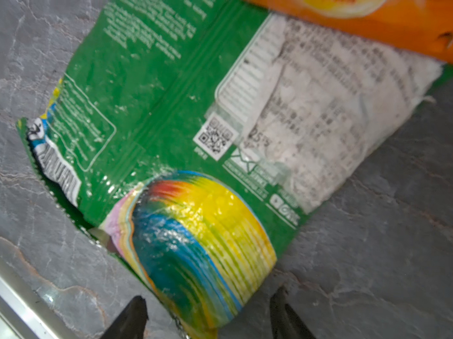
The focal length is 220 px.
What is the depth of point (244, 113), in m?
0.074
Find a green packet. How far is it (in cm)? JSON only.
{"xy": [220, 108], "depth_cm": 7.6}
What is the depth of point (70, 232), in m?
0.123
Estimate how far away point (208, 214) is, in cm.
7.5
